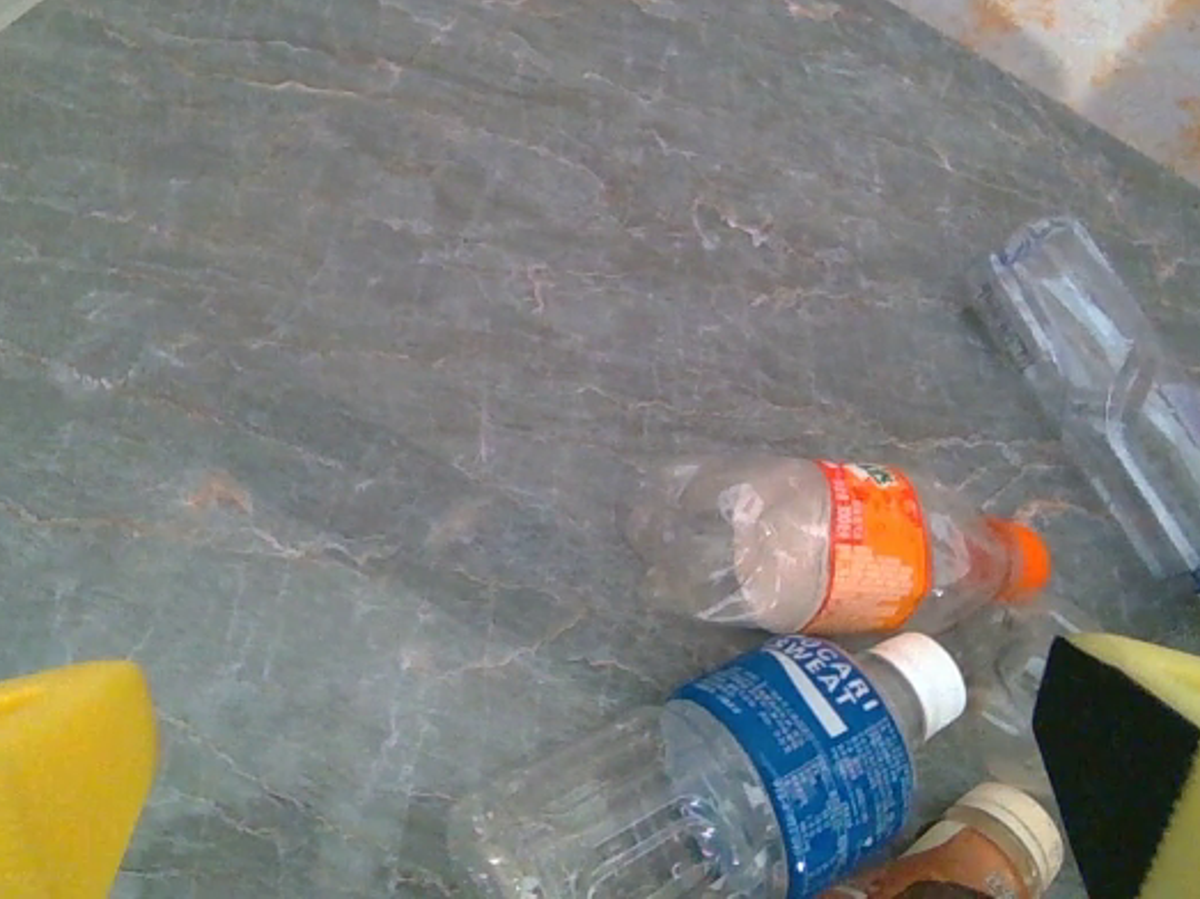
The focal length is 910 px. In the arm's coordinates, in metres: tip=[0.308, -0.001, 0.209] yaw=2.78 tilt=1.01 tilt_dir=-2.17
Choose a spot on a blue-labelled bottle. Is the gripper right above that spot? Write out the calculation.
Blue-labelled bottle: pixel (758, 785)
Spot straight below the gripper: (367, 794)
Offset right in the image ≈ 0.093 m
Offset up in the image ≈ 0.001 m
Image right, in the arm's axes = (cos(yaw), sin(yaw)) = (cos(2.78), sin(2.78)) = (-0.935, 0.354)
Image up, in the arm's axes = (-sin(yaw), cos(yaw)) = (-0.354, -0.935)
Move = offset right * image right + offset up * image up = 0.093 * (-0.935, 0.354) + 0.001 * (-0.354, -0.935) = (-0.087, 0.032) m
Target = tip + move = (0.308, -0.001) + (-0.087, 0.032) = (0.221, 0.031) m
Distance to move = sqrt((-0.087)^2 + 0.032^2) = 0.093 m
Lined up (within 0.02 m)? 0.093 >= 0.02, so no
